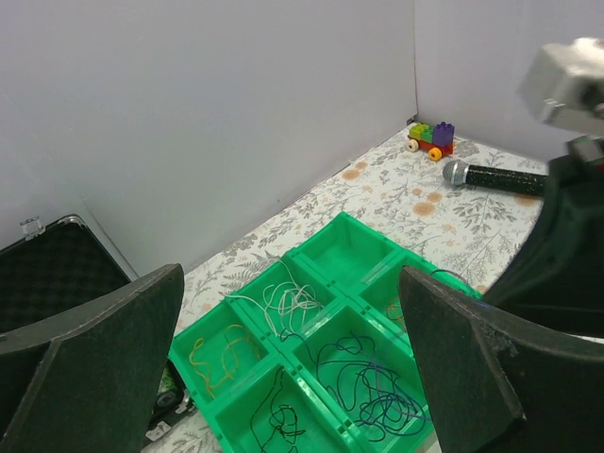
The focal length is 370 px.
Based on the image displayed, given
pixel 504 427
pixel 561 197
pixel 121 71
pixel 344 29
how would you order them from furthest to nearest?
pixel 344 29, pixel 121 71, pixel 561 197, pixel 504 427

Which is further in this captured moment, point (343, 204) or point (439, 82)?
point (439, 82)

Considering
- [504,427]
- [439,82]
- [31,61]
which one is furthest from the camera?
[439,82]

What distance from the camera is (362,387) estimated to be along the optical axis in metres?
0.499

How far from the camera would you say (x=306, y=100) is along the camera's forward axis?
29.95 inches

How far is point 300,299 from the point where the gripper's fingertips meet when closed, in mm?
484

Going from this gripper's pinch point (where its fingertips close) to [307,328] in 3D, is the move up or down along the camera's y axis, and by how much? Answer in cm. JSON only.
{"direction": "down", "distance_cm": 11.6}

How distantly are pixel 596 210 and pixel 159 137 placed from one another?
1.966 feet

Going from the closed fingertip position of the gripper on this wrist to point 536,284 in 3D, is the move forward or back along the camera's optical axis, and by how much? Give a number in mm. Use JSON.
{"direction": "forward", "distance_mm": 61}

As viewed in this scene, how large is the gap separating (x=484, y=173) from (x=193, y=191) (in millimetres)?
554

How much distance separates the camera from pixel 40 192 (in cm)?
55.0

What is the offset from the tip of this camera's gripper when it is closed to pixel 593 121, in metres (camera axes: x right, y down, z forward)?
(0.125, -0.063, 0.002)

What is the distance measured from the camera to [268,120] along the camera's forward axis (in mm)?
728

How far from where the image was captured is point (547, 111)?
0.157 m

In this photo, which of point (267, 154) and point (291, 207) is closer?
point (267, 154)

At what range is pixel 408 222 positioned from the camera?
0.708 meters

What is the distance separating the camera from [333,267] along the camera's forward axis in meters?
0.668

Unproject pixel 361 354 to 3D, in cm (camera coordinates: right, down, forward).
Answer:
(9.7, 17.9, 53.3)

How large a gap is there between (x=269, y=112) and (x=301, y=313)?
389 millimetres

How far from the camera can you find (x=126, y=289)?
110mm

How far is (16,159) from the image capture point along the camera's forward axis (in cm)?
51.6

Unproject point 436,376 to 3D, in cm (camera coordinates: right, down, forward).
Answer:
(4.3, 4.4, 11.1)

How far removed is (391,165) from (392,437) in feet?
1.891

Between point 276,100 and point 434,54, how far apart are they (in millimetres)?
406

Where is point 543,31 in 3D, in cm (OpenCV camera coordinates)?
(44.3, -35.3, 65.1)

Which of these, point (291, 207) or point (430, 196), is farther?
point (291, 207)

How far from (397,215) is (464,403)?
0.658 meters
